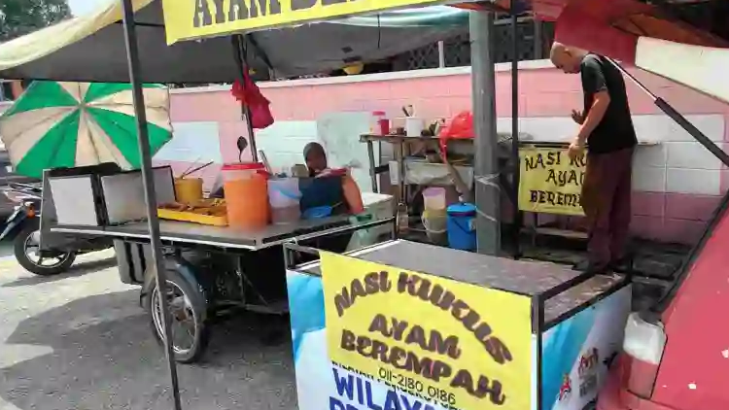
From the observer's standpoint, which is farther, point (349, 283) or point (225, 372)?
point (225, 372)

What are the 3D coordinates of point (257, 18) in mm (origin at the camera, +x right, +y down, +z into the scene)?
(-398, -712, 2491)

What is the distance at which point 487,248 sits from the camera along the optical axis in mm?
4151

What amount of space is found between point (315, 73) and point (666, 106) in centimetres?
533

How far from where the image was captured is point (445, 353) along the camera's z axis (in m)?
2.43

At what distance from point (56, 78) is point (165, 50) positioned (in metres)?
1.05

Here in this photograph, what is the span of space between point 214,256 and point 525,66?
343cm

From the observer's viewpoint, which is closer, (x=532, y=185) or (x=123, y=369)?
(x=123, y=369)

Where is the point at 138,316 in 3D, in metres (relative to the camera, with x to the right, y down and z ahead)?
(-1.95, 0.99, 5.72)

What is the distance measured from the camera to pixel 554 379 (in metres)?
2.19

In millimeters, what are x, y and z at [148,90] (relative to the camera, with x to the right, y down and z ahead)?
(-1985, -1061, 6212)

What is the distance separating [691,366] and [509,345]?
62 cm

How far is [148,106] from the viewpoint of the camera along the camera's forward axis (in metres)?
6.29

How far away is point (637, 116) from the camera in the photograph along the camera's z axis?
17.2ft

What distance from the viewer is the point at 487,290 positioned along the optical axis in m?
2.20

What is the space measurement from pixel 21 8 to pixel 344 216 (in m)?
32.6

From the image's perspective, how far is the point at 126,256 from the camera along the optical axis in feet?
17.0

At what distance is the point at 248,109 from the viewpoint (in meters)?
5.86

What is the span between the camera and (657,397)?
1.94 metres

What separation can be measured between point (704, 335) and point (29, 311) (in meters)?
6.00

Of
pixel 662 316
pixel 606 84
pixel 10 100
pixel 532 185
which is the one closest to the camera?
pixel 662 316

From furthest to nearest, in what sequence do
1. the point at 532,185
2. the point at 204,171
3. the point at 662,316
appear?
the point at 204,171, the point at 532,185, the point at 662,316

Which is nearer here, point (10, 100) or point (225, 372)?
point (225, 372)
